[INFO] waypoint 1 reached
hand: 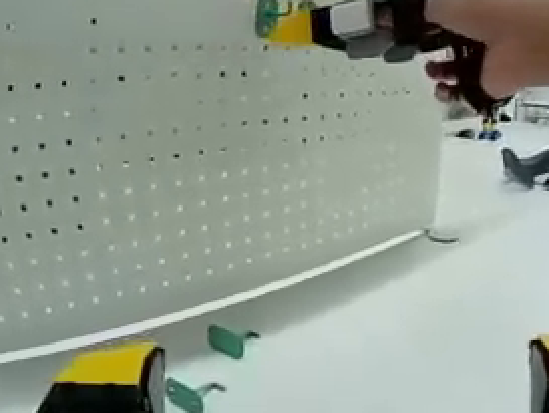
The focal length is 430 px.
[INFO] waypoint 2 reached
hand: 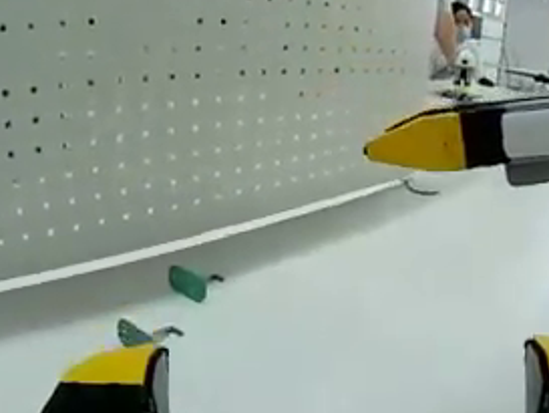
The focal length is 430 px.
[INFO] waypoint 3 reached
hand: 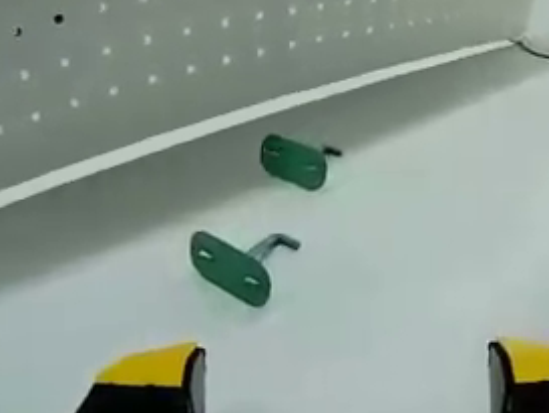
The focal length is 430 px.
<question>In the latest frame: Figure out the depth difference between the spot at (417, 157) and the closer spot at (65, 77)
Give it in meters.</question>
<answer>0.045</answer>
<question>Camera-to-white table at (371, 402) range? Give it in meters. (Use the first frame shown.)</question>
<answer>0.330</answer>
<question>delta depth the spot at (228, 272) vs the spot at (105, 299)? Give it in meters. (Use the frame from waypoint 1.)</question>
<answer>0.075</answer>
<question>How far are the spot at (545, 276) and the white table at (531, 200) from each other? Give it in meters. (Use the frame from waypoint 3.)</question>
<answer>0.063</answer>
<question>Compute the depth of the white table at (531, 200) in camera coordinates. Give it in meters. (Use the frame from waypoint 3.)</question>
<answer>0.225</answer>
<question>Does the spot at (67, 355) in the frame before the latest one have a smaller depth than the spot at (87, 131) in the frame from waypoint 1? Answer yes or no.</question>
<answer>yes</answer>
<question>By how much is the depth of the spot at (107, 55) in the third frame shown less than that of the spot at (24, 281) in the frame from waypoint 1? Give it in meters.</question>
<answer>0.127</answer>
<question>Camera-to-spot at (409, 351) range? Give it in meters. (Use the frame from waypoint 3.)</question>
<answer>0.161</answer>
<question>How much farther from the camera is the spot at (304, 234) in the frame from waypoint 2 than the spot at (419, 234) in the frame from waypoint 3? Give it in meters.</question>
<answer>0.275</answer>
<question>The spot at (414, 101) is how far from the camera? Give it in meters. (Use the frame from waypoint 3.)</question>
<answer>0.324</answer>
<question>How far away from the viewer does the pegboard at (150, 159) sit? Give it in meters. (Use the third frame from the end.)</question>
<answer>0.395</answer>
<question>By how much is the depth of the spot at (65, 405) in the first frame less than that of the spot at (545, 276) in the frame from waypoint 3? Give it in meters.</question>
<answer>0.101</answer>
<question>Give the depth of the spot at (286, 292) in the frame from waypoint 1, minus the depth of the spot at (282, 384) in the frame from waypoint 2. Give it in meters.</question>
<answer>0.223</answer>
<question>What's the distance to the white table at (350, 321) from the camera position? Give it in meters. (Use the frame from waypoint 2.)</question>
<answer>0.352</answer>
